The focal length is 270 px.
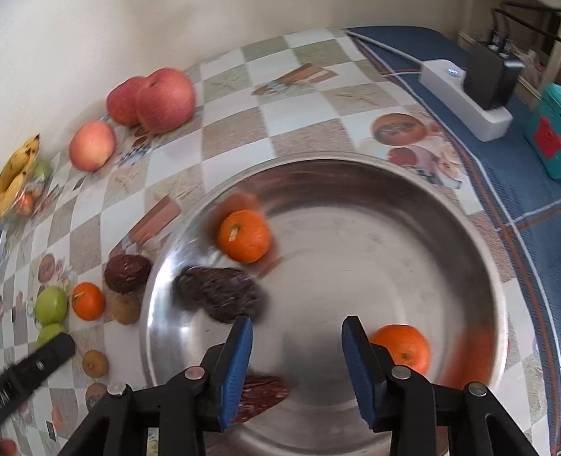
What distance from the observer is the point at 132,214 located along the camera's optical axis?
0.228 metres

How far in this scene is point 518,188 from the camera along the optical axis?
0.512 ft

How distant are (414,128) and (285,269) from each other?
16.2 centimetres

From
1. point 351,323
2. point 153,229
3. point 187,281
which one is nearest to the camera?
point 351,323

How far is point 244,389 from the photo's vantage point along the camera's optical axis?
0.426 feet

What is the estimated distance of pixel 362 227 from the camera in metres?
0.178

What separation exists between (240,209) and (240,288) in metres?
0.061

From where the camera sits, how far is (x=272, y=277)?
17.8 centimetres

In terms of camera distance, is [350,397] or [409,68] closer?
[350,397]

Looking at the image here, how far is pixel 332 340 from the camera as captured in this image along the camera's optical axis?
152 millimetres

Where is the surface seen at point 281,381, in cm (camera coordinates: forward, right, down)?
(13.8, -0.1, 9.0)

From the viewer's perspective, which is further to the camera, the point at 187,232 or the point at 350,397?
the point at 187,232

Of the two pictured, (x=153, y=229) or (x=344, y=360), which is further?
(x=153, y=229)

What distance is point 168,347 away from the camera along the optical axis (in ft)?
0.498

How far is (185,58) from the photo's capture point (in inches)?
13.43

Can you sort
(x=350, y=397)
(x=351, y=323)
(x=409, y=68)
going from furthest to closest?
(x=409, y=68) → (x=350, y=397) → (x=351, y=323)

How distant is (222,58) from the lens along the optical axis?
32.7cm

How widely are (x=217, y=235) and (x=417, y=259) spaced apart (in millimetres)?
140

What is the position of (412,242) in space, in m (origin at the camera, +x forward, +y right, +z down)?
(0.163, 0.089, 0.009)

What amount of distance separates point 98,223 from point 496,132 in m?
0.422

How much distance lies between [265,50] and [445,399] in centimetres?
40.2

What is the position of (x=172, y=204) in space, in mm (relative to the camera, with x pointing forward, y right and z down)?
(220, -95, -23)

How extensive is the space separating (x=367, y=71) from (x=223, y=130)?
18.3cm
